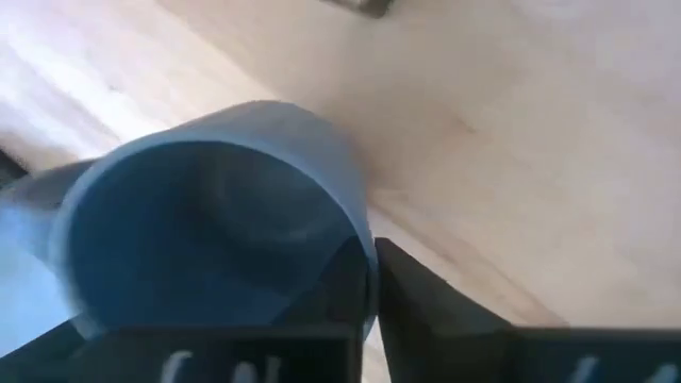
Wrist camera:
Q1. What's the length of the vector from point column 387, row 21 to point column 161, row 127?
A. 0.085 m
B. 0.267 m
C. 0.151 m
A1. C

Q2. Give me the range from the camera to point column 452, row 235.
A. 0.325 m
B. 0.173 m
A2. B

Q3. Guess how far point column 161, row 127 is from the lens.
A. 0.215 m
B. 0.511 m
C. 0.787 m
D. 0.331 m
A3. A

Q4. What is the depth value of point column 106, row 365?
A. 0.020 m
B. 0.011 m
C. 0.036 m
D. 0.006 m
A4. C

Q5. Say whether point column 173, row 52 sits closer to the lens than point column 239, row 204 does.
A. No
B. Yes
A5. A

